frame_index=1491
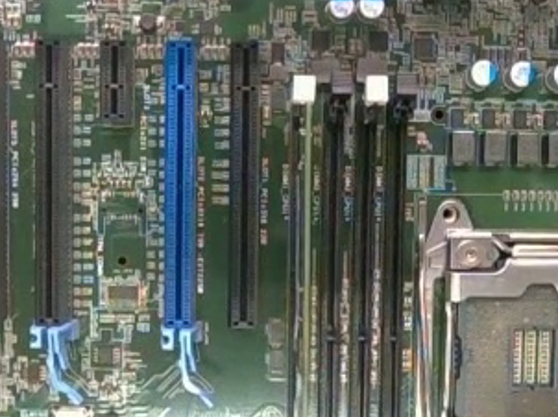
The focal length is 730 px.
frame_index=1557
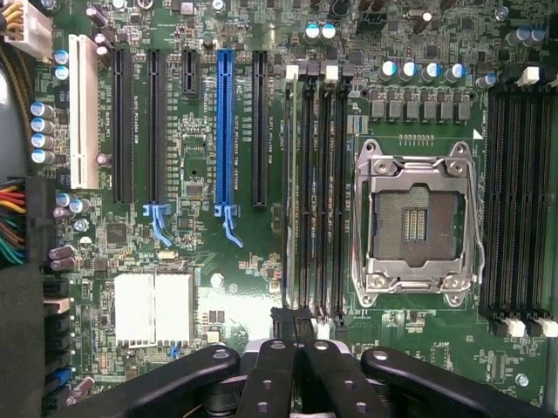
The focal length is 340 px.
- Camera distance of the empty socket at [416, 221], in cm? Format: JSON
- {"estimate_cm": 21.0}
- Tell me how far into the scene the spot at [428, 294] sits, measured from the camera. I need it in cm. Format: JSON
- {"estimate_cm": 21.5}
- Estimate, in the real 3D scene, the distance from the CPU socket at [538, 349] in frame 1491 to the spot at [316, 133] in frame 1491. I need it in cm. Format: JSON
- {"estimate_cm": 10.2}
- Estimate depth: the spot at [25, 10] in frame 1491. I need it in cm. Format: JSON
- {"estimate_cm": 23.7}
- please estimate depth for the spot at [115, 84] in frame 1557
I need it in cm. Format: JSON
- {"estimate_cm": 19.9}
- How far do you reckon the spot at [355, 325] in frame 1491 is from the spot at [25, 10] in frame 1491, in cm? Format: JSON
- {"estimate_cm": 14.9}
